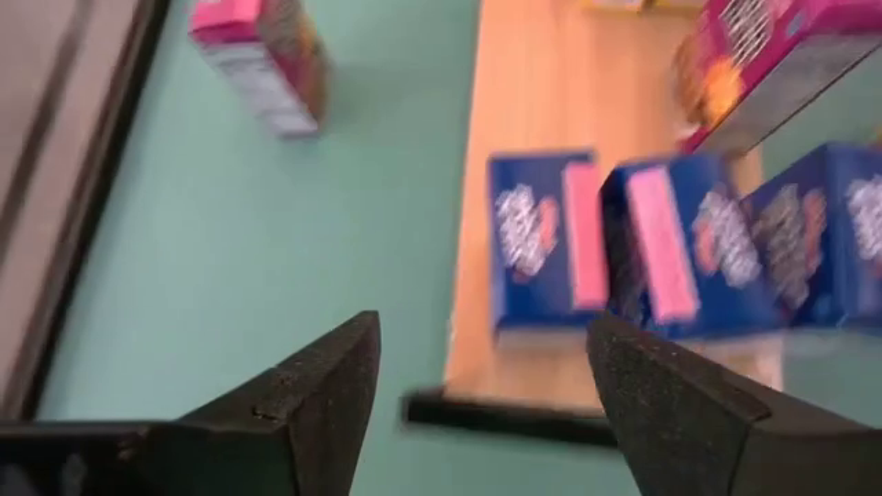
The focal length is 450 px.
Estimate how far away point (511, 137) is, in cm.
32.0
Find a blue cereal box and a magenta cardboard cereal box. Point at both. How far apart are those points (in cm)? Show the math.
Blue cereal box: at (691, 290), depth ≈ 15.9 cm
Magenta cardboard cereal box: at (255, 39), depth ≈ 27.4 cm
Difference across the image ≈ 25.1 cm
Depth difference = 27.4 − 15.9 = 11.5 cm
Straight-line distance = √(difference across the image² + depth difference²) = √(25.1² + 11.5²) = 27.6 cm
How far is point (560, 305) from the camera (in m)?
0.159
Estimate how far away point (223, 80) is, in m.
0.414
